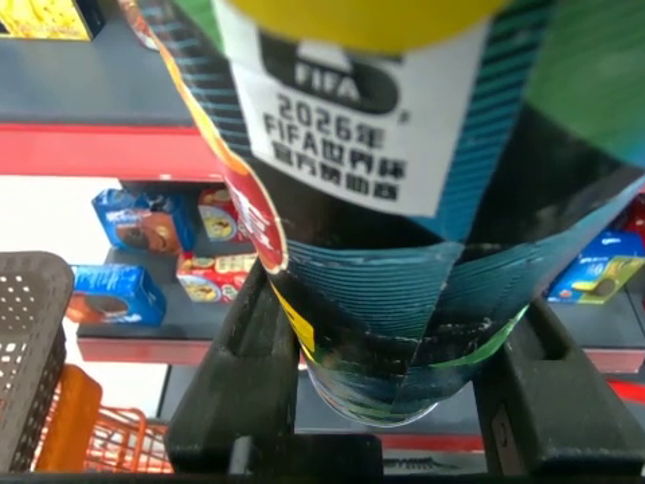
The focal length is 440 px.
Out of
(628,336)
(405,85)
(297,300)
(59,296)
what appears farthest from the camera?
(628,336)

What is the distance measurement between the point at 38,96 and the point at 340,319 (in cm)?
35.1

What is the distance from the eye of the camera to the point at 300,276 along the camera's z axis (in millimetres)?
62

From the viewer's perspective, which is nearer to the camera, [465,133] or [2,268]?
[465,133]

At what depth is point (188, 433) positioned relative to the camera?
6.8 centimetres

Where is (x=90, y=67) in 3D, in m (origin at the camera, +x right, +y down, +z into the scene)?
(-0.177, -0.133, 0.345)

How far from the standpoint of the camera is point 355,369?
81 millimetres

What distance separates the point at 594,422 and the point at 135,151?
0.310 metres

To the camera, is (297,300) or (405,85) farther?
(297,300)

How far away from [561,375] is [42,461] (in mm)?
350

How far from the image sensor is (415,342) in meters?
0.068

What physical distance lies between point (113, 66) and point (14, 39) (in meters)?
0.103

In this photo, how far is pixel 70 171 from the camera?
1.062 feet

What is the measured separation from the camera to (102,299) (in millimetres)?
619

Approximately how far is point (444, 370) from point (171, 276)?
0.668 m

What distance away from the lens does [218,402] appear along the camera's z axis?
0.073 metres

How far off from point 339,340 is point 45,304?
295mm

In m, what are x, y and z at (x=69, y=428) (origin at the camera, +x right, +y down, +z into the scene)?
(-0.185, 0.136, 0.326)

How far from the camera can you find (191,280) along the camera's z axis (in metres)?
0.634

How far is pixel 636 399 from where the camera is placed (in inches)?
36.63

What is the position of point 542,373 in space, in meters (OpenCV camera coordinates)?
(0.038, 0.023, 0.074)

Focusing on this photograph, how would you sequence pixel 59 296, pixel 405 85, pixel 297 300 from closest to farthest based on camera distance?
pixel 405 85 → pixel 297 300 → pixel 59 296

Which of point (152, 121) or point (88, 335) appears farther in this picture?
point (88, 335)
